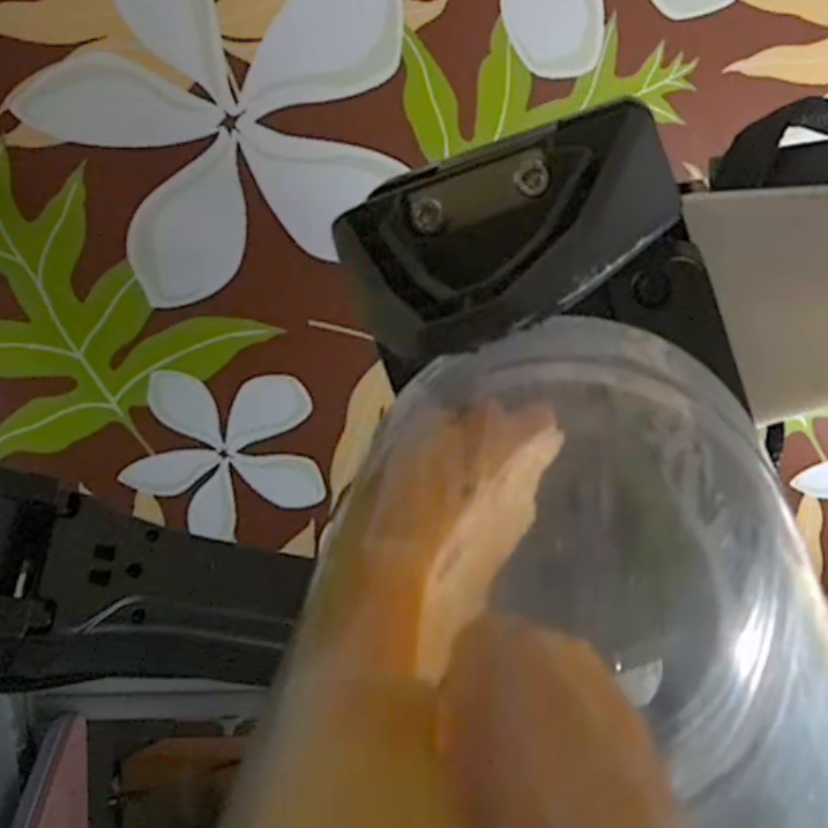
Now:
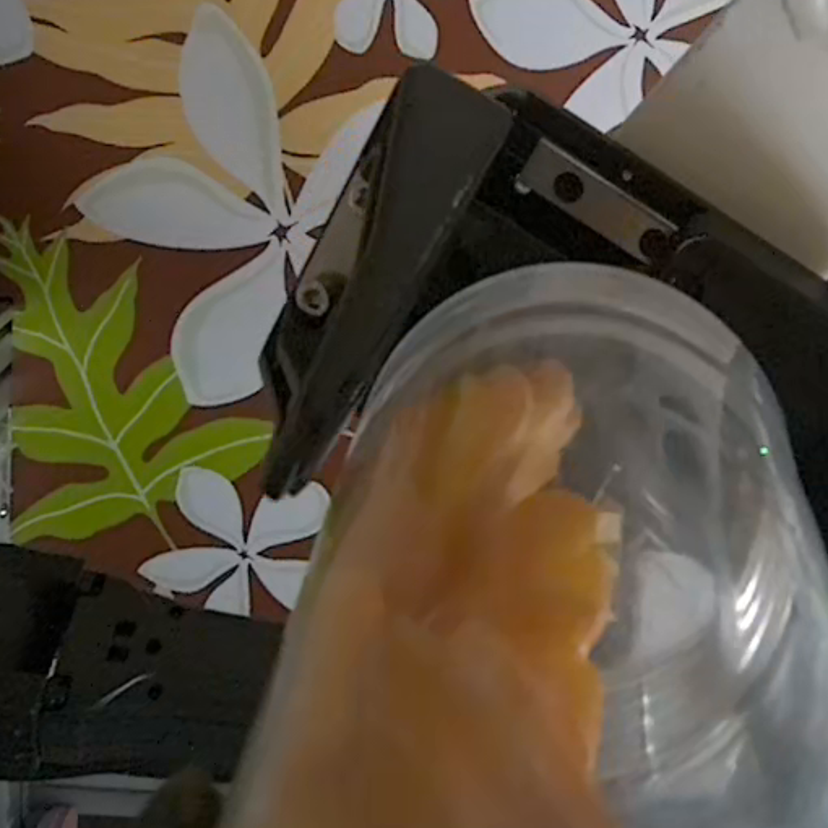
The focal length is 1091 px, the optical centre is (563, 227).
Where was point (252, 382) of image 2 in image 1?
[217, 279]
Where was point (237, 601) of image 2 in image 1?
[221, 508]
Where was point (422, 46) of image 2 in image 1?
out of view
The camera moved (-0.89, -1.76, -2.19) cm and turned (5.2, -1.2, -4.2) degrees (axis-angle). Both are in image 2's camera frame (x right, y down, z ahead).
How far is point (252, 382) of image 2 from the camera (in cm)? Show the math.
In image 1: (217, 279)
Lens distortion: small, but non-square pixels can throw off triangulation
Estimated depth: about 77.7 cm
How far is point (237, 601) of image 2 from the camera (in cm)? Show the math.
In image 1: (221, 508)
Lens distortion: small, but non-square pixels can throw off triangulation
Estimated depth: about 81.5 cm
